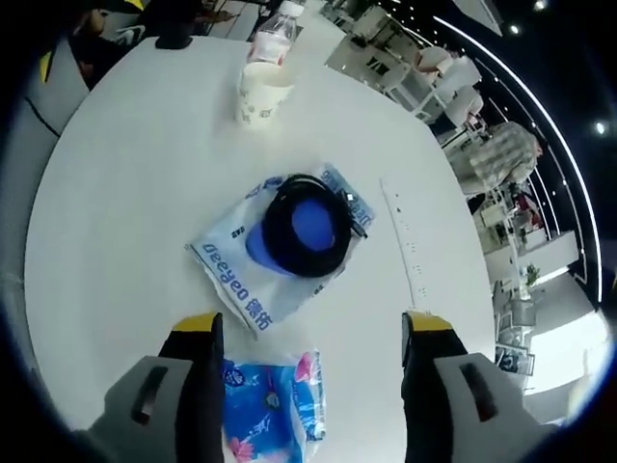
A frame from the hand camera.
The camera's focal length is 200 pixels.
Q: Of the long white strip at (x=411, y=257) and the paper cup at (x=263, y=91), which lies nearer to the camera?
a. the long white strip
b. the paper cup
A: b
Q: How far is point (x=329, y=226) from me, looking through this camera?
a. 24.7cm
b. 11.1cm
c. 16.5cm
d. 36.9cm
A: a
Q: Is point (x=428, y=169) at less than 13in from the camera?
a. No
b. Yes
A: a
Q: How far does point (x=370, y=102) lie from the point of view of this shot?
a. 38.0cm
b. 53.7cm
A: b
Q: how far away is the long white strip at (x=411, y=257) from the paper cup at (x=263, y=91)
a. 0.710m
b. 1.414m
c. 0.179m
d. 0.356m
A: d
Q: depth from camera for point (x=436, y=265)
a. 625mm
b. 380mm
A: b
